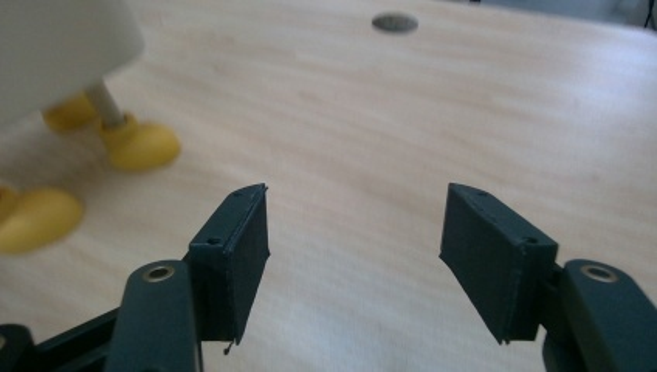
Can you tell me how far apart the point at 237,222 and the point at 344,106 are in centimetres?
20.1

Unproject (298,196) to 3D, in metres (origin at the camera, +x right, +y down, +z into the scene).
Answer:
(-0.018, 0.006, 0.208)

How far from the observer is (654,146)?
22.8cm

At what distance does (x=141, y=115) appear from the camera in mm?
264

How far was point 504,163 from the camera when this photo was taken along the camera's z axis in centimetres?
22.2

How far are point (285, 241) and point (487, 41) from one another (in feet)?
0.93

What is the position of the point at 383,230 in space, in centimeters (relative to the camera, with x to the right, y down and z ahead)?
(3.2, 2.5, 19.1)

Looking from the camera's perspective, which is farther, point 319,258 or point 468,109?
point 468,109

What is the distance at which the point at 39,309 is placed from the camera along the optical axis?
166 millimetres

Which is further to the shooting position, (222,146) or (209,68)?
(209,68)

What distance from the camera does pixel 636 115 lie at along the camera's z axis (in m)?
0.25

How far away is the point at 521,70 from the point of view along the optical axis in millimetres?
291

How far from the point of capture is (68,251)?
0.19 meters

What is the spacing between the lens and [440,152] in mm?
229

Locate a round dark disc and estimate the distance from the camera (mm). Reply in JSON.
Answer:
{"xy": [395, 24], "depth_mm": 354}

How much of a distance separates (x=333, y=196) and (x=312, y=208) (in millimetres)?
16

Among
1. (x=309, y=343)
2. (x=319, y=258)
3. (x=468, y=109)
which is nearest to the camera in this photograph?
(x=309, y=343)

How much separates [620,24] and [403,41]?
1.87 metres
